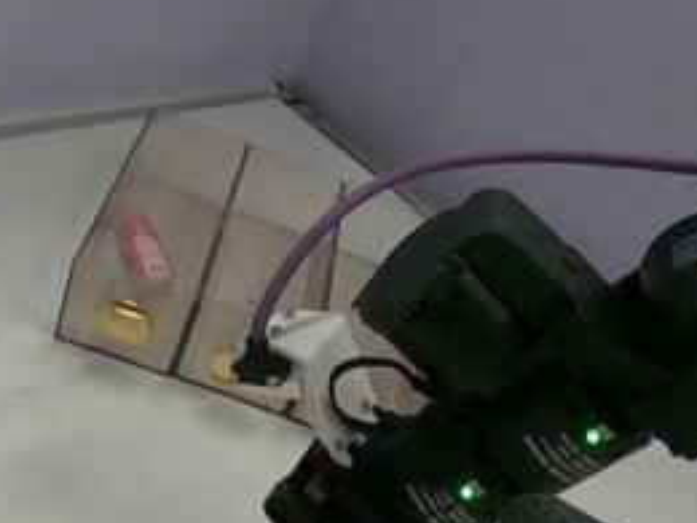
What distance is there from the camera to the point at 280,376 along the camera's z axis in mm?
462

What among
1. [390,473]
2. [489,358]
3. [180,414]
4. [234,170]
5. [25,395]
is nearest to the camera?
[489,358]

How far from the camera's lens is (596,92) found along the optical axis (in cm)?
90.8

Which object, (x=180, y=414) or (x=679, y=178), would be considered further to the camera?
(x=679, y=178)

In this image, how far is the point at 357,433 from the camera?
1.464 ft

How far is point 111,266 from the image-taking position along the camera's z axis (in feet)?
2.06

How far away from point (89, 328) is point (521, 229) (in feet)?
1.09

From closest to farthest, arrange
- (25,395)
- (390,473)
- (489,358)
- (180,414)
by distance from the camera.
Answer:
(489,358), (390,473), (25,395), (180,414)

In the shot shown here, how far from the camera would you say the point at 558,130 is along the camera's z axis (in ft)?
3.06

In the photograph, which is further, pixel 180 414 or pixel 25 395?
pixel 180 414

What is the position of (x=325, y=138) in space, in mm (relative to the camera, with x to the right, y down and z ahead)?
(-25, -118, 1056)

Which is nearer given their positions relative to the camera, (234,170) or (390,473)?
(390,473)

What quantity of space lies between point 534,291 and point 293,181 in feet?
1.53

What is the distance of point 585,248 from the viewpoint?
93.7 cm

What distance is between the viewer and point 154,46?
0.93m

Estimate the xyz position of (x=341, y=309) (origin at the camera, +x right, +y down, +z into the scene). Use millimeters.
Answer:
(-6, 37, 785)

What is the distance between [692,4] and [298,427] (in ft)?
1.48

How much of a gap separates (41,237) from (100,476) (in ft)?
0.72

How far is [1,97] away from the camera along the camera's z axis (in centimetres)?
83.2

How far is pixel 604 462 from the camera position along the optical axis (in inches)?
16.05

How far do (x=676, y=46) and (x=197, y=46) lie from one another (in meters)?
0.40

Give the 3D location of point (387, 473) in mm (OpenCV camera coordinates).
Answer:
(16, 88, 432)

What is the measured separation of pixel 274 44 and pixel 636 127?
1.173 ft
